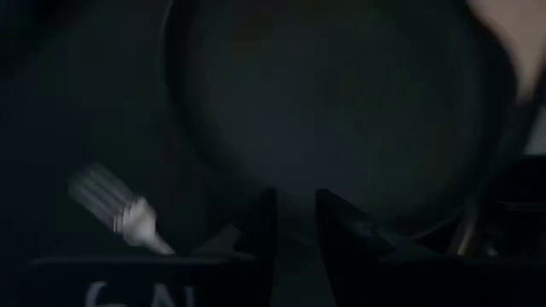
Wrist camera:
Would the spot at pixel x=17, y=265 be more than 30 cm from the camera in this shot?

no

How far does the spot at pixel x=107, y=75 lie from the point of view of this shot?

It's roughly 18.9 cm from the lens.

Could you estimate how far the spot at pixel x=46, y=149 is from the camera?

That's 17.5 cm.

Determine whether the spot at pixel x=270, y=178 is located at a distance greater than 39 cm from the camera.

no

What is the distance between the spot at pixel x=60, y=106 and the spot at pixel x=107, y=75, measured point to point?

Around 3.6 cm.

